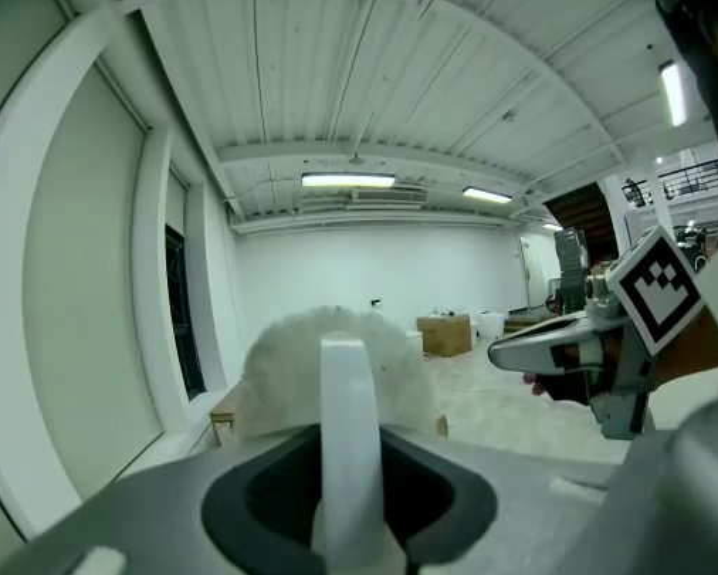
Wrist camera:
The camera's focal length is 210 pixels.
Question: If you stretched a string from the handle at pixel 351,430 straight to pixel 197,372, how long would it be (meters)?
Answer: About 2.14 m.

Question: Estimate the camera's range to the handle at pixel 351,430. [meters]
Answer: About 0.07 m.

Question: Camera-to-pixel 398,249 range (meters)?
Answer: About 3.79 m.

